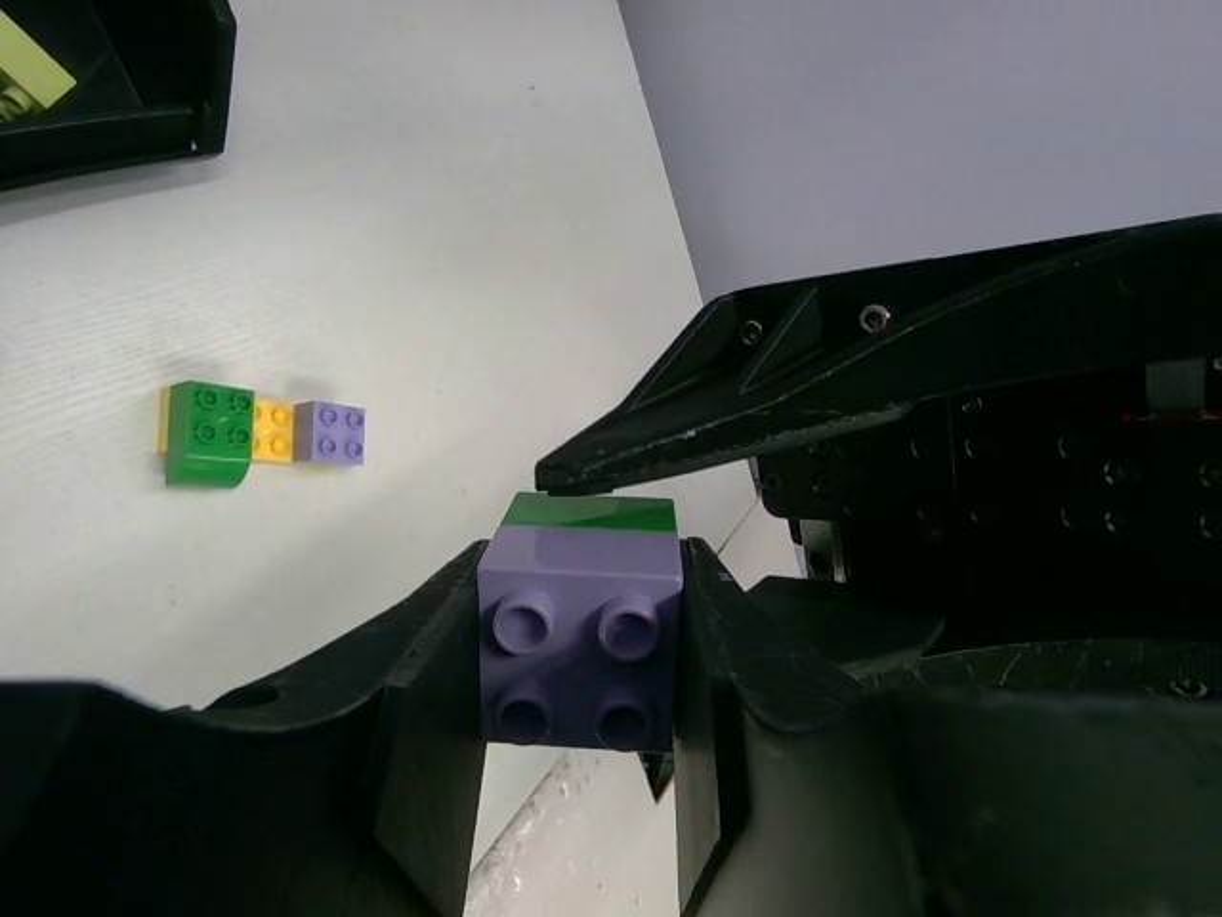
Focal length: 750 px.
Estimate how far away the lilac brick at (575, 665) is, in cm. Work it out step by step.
Actual span ~ 3.5 cm
Edges: (572, 745), (582, 530)
Span in pixels = sqrt((582 - 572)**2 + (745 - 530)**2) = 215 px
Depth = focal length * actual span / span in pixels = 750 * 3.5 / 215 = 12.2 cm
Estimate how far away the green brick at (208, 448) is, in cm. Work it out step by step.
Actual span ~ 4.7 cm
Edges: (207, 484), (212, 385)
Span in pixels = sqrt((212 - 207)**2 + (484 - 385)**2) = 99 px
Depth = focal length * actual span / span in pixels = 750 * 4.7 / 99 = 35.6 cm
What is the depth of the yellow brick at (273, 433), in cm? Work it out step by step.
Actual span ~ 3.2 cm
Edges: (273, 400), (273, 461)
Span in pixels = 461 - 400 = 61 px
Depth = focal length * actual span / span in pixels = 750 * 3.2 / 61 = 39.3 cm
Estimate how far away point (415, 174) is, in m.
0.486
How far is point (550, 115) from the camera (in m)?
0.604
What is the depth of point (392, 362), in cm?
46.2
